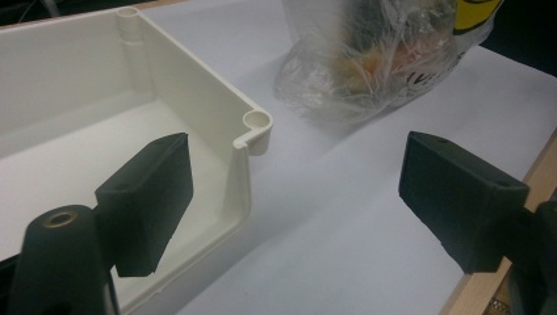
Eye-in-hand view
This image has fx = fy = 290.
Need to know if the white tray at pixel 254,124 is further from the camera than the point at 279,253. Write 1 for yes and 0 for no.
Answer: 0
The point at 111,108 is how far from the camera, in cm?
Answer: 27.6
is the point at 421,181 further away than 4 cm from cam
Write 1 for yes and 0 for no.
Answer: 1
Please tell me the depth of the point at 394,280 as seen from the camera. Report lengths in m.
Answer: 0.205
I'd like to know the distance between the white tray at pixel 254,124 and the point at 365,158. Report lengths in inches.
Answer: 5.7
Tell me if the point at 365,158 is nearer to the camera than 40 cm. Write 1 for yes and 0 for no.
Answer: 1
